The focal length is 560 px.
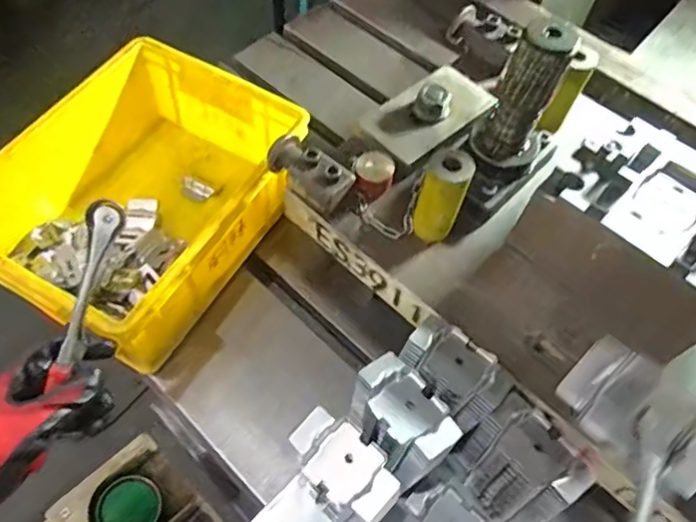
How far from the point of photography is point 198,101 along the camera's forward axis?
74.8 cm

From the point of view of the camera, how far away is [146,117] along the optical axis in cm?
76.6

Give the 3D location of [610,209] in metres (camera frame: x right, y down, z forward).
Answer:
(0.223, -0.044, 0.494)

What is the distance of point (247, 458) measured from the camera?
0.59m

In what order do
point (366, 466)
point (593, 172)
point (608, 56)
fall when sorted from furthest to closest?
point (608, 56) > point (593, 172) > point (366, 466)

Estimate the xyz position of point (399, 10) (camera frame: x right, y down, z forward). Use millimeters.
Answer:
(94, -468, 1066)

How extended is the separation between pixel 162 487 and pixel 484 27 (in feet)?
2.30

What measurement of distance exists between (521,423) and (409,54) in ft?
2.20

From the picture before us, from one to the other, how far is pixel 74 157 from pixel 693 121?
0.82m

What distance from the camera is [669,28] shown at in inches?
44.17

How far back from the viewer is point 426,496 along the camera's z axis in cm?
55.3

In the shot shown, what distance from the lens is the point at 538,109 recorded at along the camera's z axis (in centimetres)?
52.6

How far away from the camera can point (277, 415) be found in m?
0.62

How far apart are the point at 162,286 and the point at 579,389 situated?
0.37 m

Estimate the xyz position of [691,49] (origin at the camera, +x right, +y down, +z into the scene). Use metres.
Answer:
(0.652, -0.403, 1.117)

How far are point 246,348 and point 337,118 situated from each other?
43.1 centimetres

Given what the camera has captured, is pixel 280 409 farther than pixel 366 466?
Yes

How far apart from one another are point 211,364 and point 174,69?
0.38 m

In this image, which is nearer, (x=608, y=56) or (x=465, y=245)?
(x=465, y=245)

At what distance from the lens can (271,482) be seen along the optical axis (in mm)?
576

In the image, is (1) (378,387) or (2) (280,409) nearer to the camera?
(1) (378,387)

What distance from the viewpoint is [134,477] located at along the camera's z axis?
64.9cm

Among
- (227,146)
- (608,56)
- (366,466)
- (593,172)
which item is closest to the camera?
(366,466)
